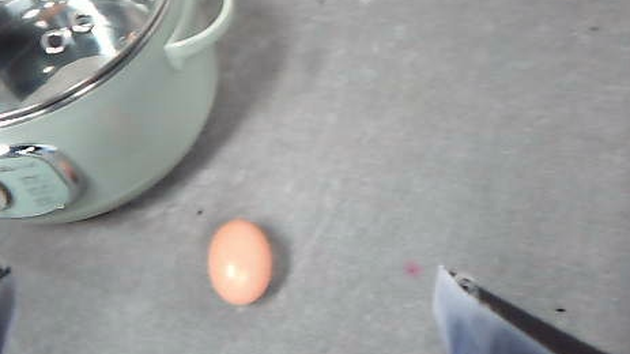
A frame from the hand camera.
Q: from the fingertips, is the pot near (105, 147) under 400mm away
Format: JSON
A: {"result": true}
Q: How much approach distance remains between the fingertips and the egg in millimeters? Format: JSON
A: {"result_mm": 233}
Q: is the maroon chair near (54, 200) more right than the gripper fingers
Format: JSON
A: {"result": null}
